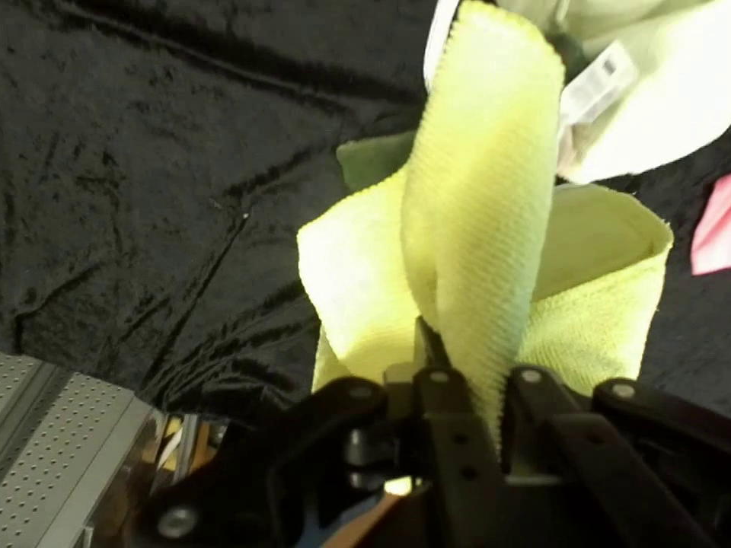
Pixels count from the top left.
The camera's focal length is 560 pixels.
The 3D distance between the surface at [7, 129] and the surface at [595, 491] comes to 54.8 cm.
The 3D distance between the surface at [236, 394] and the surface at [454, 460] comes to 53.4 cm.
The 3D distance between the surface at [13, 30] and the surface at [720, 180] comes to 56.3 cm.
